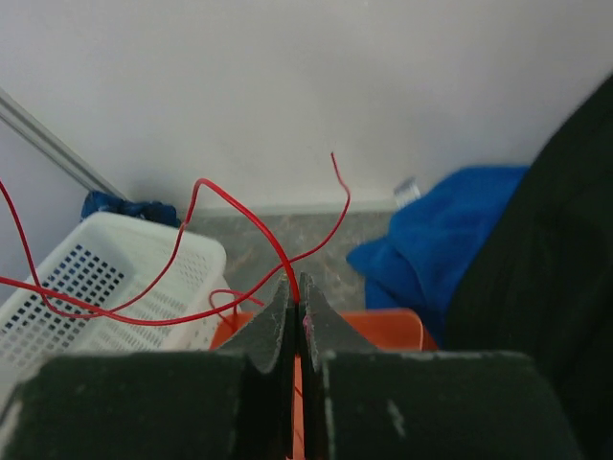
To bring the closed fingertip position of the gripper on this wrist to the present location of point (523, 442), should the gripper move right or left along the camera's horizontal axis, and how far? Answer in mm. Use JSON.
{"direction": "right", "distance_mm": 20}

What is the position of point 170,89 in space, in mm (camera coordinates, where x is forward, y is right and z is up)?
(428, -154, 162)

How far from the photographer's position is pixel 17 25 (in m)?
0.439

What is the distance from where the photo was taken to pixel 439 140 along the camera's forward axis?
341mm

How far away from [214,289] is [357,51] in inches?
8.88

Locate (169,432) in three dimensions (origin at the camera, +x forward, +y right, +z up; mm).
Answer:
(30, -11, -16)

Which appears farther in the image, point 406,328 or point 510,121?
point 510,121

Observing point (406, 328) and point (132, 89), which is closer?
point (406, 328)

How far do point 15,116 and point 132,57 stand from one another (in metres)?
0.332

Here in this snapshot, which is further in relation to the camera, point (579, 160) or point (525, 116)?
point (525, 116)

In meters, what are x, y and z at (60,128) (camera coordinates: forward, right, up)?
(0.607, -0.399, 0.167)

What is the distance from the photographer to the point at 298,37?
1.029ft

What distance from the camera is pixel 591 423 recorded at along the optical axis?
0.564 feet

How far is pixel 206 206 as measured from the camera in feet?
2.005

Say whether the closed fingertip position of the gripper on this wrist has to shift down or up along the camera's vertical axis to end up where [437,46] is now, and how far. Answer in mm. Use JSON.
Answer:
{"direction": "up", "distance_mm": 157}

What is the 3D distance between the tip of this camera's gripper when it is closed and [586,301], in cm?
14.4

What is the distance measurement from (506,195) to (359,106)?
14.8cm

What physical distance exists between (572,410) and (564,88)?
0.213 meters

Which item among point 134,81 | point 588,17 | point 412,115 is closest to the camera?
point 588,17

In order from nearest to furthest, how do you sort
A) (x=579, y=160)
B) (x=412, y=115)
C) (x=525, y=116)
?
1. (x=579, y=160)
2. (x=525, y=116)
3. (x=412, y=115)

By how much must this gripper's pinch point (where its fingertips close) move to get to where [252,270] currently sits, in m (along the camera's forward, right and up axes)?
(0.299, -0.061, -0.027)

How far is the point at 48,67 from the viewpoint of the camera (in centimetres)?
48.4

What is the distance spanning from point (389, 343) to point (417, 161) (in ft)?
0.599

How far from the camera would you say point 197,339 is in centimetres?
30.3

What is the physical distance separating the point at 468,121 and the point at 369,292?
0.554 ft

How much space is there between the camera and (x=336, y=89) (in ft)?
1.117

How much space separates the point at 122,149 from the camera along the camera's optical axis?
581mm
